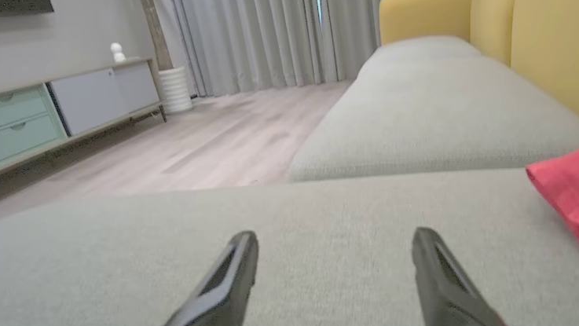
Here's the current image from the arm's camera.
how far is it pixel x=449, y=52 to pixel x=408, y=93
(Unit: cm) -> Roughly 87.8 centimeters in a straight line.
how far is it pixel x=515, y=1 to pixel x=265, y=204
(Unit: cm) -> Roughly 138.5 centimeters in a straight line.
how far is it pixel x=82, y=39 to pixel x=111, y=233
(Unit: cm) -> Roughly 293.4 centimeters in a straight line.
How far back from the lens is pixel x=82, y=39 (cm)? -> 294.2 centimeters, roughly.
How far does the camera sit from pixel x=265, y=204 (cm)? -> Maybe 44.3 centimeters.
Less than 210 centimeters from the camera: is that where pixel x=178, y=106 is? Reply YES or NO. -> NO.
